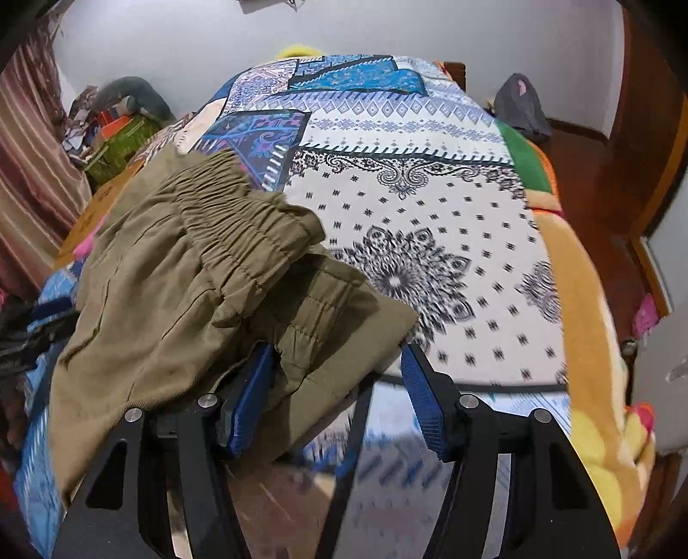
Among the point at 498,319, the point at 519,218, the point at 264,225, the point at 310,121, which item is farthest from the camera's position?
the point at 310,121

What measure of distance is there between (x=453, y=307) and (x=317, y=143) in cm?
20.8

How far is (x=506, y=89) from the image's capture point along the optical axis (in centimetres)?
89.8

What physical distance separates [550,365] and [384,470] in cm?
11.2

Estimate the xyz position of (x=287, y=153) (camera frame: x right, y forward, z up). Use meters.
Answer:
(-0.050, 0.242, 0.133)

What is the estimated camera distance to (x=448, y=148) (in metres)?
0.23

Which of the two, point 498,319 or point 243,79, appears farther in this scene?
point 243,79

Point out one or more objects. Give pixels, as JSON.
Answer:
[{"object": "orange blanket", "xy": [589, 327]}]

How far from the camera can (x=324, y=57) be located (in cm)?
49.4

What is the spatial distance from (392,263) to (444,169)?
121 millimetres

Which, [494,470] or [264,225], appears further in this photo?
[264,225]

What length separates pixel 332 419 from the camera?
0.11 meters

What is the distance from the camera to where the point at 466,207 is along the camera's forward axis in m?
0.19

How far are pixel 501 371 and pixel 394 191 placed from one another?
16.7 cm

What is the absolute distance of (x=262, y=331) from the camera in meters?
0.12

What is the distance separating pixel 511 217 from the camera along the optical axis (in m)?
0.18

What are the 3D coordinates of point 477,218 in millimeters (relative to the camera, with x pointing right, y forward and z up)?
(111, 184, 53)

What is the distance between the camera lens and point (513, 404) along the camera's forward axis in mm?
109
